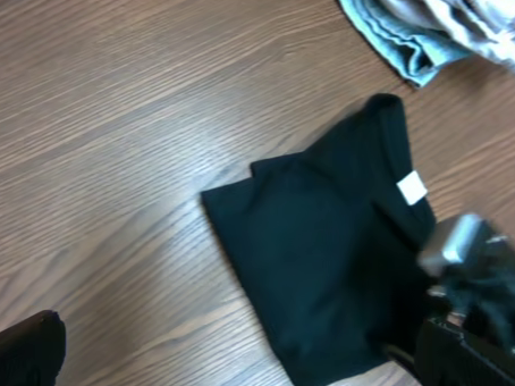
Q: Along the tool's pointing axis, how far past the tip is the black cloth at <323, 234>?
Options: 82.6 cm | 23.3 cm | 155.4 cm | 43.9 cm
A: 23.3 cm
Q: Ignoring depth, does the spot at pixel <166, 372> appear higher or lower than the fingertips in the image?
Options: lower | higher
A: lower
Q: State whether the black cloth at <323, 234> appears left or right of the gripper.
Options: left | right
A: right
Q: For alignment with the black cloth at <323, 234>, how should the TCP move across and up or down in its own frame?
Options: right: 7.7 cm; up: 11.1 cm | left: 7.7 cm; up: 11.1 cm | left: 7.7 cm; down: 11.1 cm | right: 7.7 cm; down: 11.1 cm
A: right: 7.7 cm; down: 11.1 cm
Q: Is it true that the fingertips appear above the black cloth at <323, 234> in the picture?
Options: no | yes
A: no
